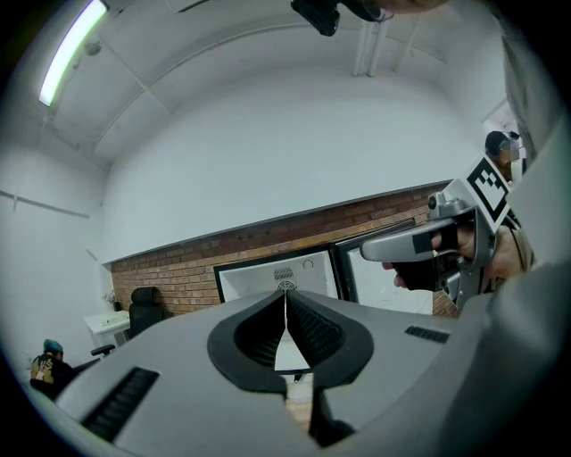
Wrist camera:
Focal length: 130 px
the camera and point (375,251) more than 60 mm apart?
Yes

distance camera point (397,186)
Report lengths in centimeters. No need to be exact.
69 cm

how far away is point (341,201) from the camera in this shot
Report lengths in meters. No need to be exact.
0.71 m

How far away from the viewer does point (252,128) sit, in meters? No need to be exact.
0.85 m

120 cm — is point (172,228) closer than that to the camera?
Yes

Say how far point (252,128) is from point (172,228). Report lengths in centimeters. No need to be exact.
93 cm

